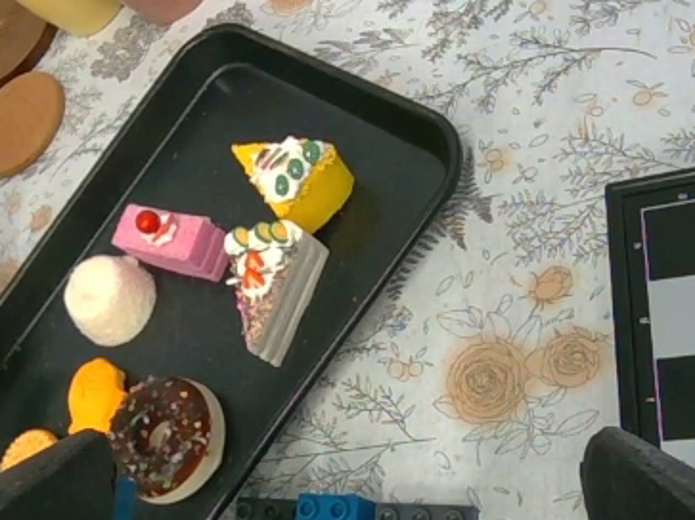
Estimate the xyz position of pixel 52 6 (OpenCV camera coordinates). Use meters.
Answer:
(-0.215, -0.184, 0.626)

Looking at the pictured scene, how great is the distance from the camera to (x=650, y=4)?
17.38 inches

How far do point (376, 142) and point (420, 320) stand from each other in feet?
0.38

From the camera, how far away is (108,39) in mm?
646

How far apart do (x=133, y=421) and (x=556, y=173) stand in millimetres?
259

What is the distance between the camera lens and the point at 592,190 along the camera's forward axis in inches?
16.18

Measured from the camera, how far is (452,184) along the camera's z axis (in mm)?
423

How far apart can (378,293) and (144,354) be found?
16.4cm

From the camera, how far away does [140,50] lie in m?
0.62

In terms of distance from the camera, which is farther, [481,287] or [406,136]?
[406,136]

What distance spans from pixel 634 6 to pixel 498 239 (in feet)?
0.47

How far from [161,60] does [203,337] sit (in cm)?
22.9

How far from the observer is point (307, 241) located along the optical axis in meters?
0.45

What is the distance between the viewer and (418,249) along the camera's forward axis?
442mm

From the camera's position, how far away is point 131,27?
2.093 feet

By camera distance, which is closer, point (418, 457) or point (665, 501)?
point (665, 501)

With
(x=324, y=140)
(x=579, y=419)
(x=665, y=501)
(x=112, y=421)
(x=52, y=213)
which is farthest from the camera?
(x=52, y=213)

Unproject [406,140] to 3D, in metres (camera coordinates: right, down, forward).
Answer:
(0.033, -0.066, 0.472)

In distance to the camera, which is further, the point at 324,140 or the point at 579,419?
the point at 324,140

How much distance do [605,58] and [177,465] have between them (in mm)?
306

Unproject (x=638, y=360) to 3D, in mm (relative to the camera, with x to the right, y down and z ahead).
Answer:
(123, 43, 347)

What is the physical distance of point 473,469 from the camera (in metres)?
0.38

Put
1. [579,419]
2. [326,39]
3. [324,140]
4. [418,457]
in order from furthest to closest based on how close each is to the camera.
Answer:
[326,39]
[324,140]
[418,457]
[579,419]
